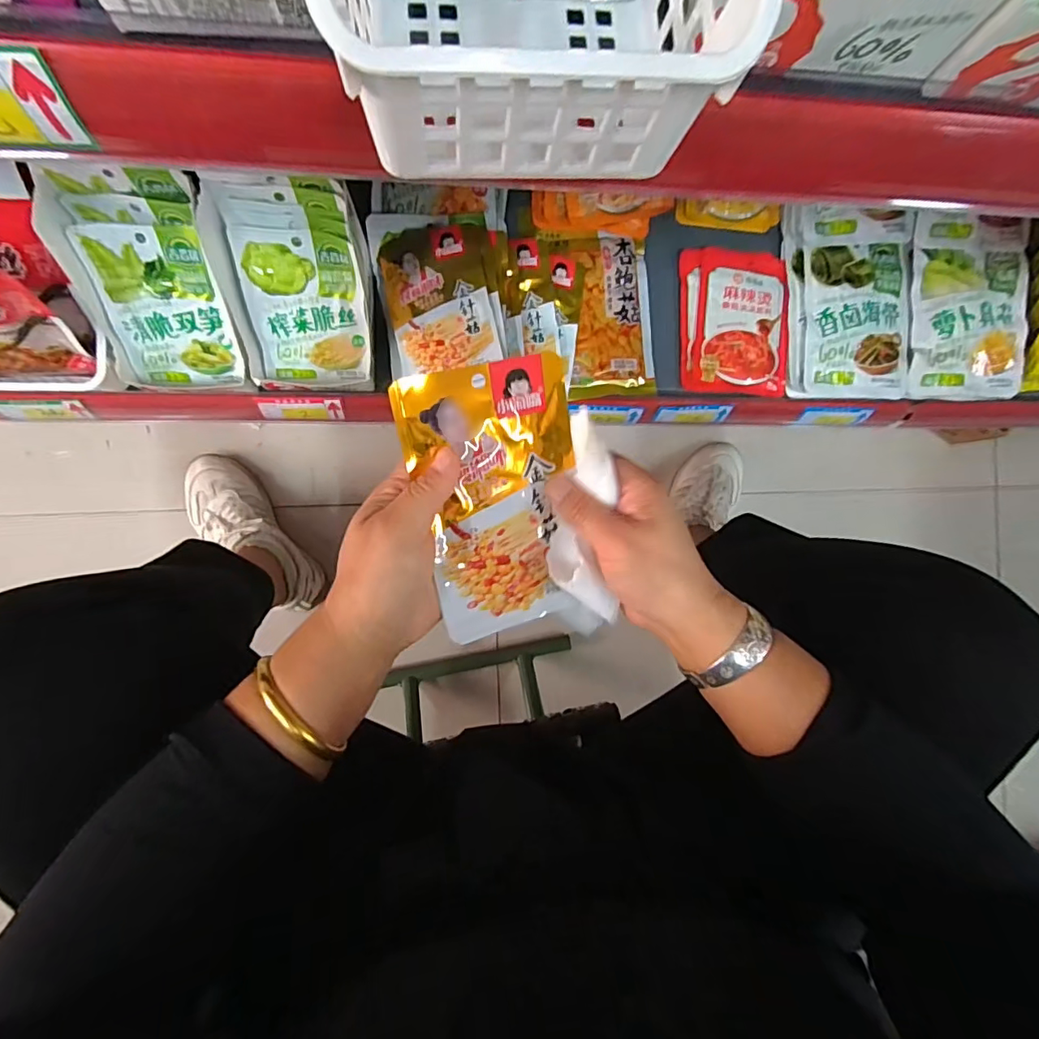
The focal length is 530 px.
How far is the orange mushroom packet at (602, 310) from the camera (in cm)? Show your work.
Edge pixels: (591, 237), (604, 396)
Physical size ≈ 17.6 cm
Size in the image = √((604 − 591)² + (396 − 237)²) = 160 px
Distance = focal length × physical size ÷ size in the image = 530 × 17.6 ÷ 160 = 58.3 cm
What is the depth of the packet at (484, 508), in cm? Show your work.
Edge pixels: (472, 366), (525, 624)
Physical size ≈ 15.7 cm
Size in the image = √((525 − 472)² + (624 − 366)²) = 263 px
Distance = focal length × physical size ÷ size in the image = 530 × 15.7 ÷ 263 = 31.6 cm
